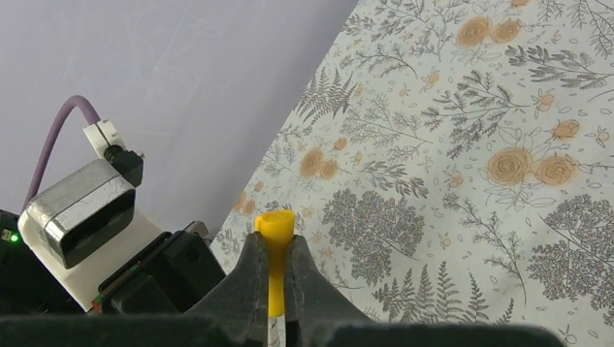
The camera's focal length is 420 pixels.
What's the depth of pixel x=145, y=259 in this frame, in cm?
21.6cm
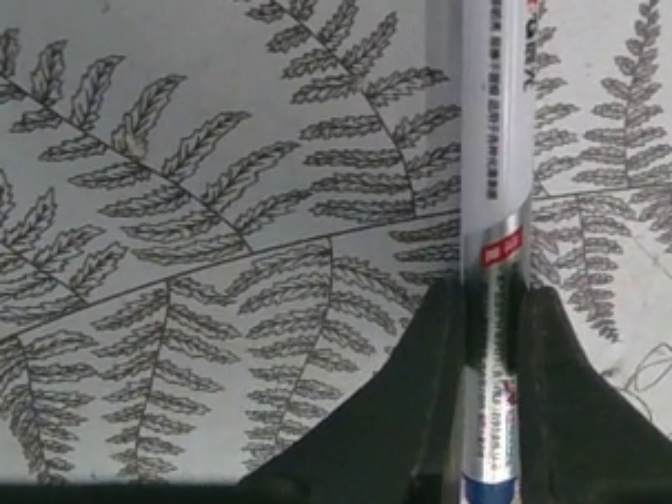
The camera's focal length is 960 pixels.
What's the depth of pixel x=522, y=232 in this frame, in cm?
14.1cm
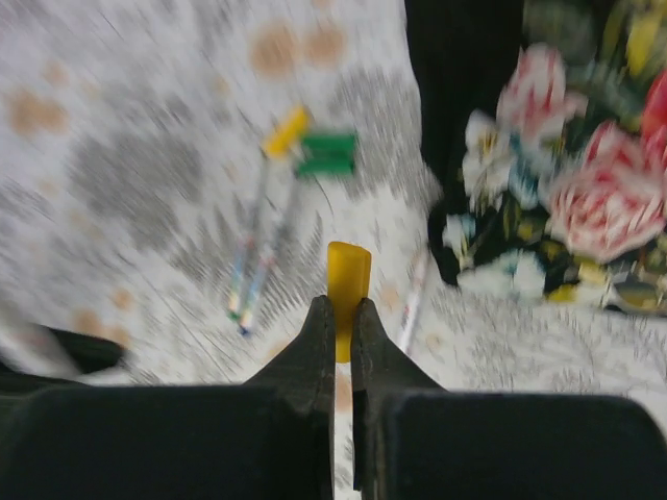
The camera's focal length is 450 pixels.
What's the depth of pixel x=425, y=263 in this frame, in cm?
30.0cm
